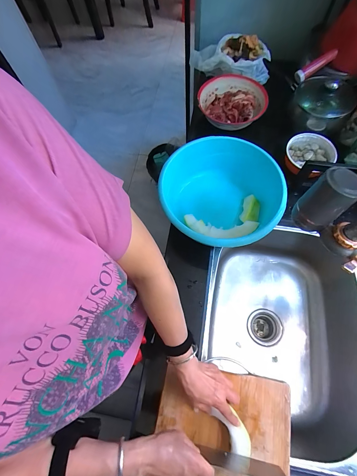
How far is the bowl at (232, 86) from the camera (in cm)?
79.8
